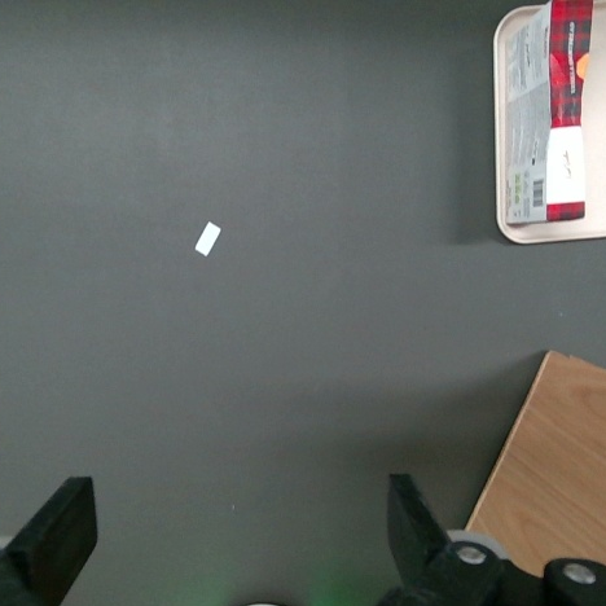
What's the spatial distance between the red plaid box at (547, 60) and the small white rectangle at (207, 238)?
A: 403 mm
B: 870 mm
A
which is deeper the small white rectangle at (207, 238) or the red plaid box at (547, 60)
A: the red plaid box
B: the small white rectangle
B
